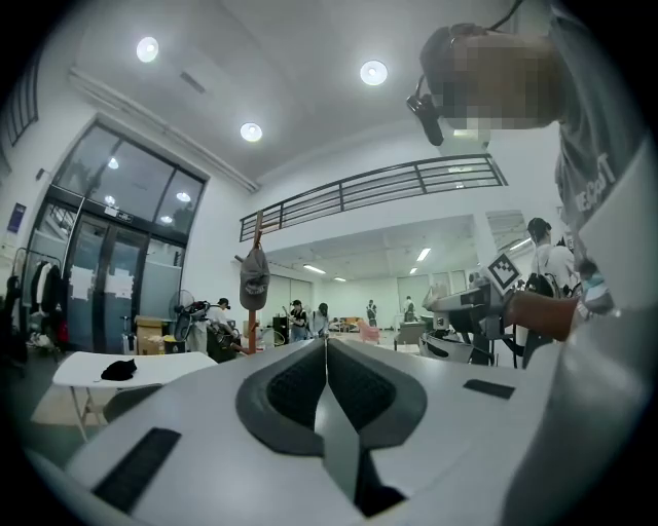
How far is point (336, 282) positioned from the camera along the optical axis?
7125 millimetres

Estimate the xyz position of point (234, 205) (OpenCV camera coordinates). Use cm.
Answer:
(-254.6, -163.2, 389.6)

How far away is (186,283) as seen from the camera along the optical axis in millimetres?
2630

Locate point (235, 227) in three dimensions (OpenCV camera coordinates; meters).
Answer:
(-2.459, -0.997, 3.901)

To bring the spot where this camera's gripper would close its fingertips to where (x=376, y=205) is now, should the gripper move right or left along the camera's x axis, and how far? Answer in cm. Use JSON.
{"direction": "right", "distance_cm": 80.6}

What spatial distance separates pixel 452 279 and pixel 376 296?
3497 mm

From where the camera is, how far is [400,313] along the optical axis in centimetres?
604.3

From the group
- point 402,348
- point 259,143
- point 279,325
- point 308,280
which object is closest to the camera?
point 402,348

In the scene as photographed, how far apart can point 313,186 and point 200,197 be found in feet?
9.368

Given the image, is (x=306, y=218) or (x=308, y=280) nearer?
(x=306, y=218)

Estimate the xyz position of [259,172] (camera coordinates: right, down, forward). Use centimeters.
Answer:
(-185.9, -260.8, 386.0)

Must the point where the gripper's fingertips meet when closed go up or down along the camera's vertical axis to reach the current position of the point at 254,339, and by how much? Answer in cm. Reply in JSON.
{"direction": "down", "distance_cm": 27.0}

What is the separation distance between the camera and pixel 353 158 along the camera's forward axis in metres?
3.014

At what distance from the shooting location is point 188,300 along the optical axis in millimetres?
2611

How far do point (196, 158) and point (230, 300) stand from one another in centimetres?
372.5

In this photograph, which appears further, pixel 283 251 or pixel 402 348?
pixel 283 251

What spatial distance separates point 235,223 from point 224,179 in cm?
131.7

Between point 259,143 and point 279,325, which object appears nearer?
point 259,143

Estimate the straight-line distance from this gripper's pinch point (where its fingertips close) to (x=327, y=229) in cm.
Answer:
258.2

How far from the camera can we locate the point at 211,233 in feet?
10.662

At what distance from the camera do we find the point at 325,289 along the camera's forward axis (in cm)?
726.0

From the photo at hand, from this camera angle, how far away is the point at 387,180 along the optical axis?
2.515m

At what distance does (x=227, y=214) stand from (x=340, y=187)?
3048mm

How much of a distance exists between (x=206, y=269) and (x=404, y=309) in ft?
22.814

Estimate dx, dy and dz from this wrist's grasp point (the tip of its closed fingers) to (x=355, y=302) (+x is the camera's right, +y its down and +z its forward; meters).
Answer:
(1.306, 1.658, 6.506)

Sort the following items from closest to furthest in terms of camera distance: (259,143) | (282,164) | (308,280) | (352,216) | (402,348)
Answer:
(402,348) → (352,216) → (259,143) → (282,164) → (308,280)

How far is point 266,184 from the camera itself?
13.514 ft
